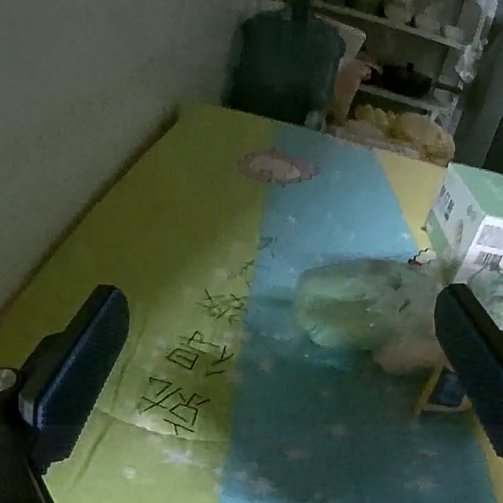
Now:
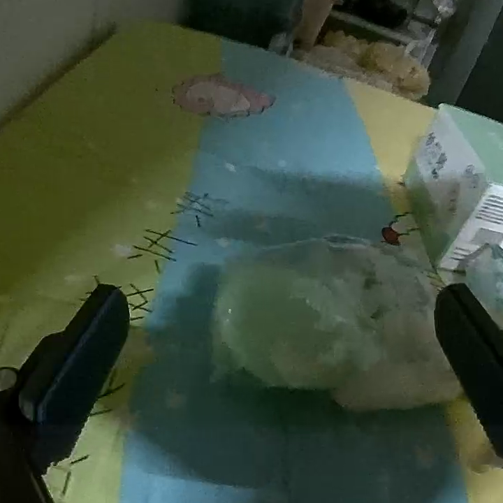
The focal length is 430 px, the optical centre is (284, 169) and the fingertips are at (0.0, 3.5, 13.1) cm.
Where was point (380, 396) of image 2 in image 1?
[409, 359]
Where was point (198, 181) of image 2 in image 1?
[268, 229]
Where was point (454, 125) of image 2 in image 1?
[458, 177]
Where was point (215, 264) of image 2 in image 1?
[288, 282]
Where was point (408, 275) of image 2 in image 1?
[427, 283]
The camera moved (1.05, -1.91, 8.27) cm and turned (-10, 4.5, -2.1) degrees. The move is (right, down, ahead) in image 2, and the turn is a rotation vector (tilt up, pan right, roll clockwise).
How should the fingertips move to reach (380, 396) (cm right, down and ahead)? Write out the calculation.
Same point in image 1: (409, 359)
Lens distortion: large, but it mostly cancels out here
With the camera's turn undone = (409, 359) rotated by (10, -4.5, 2.1) degrees = (362, 276)
Shift in y = 276 - 396 = -120 px
Pixels from centre = 276 - 169 = 107 px
Depth = (focal length · move down - pixels from centre · move ahead) / shift = (430 · (-1.91) - 107 · 8.27) / (-120) = (-821.3 - 884.89) / (-120) = -1706.19 / (-120) = 14.2 cm
Right of the camera ≈ 3.6 cm
Down from the camera ≈ 8.5 cm
Offset = (right, down, depth) - fingertips = (3.6, 8.5, 14.2) - (0.0, 3.5, 13.1) = (3.6, 5.0, 1.1) cm
If I closed now, would that point be between the fingertips? no
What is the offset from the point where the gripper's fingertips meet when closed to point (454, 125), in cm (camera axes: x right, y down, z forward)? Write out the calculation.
Same point in image 1: (458, 177)
Lens distortion: too large to triangulate
Depth ≈ 25.0 cm
Right of the camera ≈ 10.5 cm
Down from the camera ≈ -2.7 cm
Offset = (right, down, depth) - fingertips = (10.5, -2.7, 25.0) - (0.0, 3.5, 13.1) = (10.5, -6.2, 11.9) cm
If I closed now, would that point be between the fingertips? no
